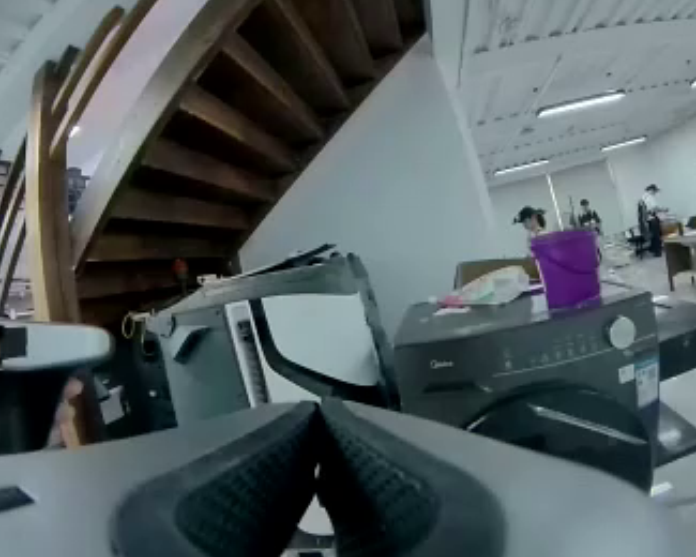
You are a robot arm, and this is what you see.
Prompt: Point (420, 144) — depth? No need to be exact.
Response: 2.0 m

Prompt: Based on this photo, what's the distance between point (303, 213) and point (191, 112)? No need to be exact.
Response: 1.1 m

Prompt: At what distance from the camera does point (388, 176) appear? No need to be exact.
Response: 2.1 m

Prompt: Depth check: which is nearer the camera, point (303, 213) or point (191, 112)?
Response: Point (191, 112)

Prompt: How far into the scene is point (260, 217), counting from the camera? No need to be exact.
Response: 2.2 m

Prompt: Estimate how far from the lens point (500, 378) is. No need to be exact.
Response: 0.7 m

